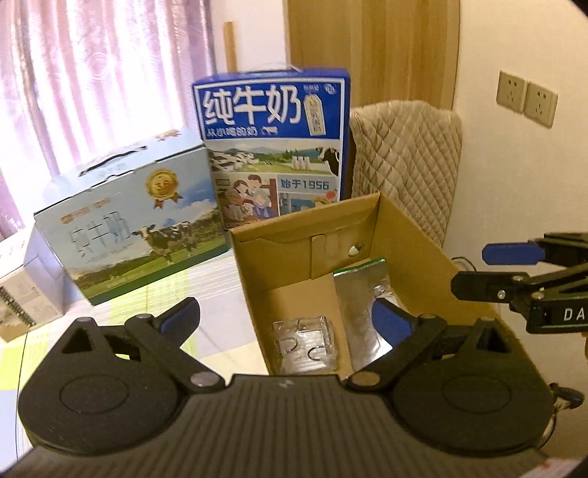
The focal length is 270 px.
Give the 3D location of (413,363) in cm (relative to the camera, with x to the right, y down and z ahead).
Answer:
(3.6, 3.6, 6.5)

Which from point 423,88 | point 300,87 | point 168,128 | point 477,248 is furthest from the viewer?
point 168,128

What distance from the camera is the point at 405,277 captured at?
35.6 centimetres

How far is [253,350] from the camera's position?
0.337 metres

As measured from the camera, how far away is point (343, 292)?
1.230 feet

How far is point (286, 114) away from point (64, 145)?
3.969 feet

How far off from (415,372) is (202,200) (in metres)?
0.382

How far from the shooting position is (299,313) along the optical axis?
377mm

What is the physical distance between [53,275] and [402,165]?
770 mm

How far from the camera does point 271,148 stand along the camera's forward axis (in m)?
0.396

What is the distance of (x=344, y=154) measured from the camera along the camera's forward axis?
38.6 cm

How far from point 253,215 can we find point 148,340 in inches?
16.36

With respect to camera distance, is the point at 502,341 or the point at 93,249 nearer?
the point at 502,341

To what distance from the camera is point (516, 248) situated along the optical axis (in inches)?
6.26

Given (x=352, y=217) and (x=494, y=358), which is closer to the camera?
(x=494, y=358)

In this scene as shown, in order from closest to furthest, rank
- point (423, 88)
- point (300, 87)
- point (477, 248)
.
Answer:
point (300, 87) < point (423, 88) < point (477, 248)

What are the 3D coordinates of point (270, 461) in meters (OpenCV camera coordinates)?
(-0.003, 0.040, 0.036)

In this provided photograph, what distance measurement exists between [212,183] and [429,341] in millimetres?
367

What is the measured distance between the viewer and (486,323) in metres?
0.077

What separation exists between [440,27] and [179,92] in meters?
1.046

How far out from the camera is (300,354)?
31.0cm

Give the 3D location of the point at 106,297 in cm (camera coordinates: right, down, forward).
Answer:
(-30.7, 10.7, 38.8)

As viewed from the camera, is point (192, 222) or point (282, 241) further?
point (192, 222)
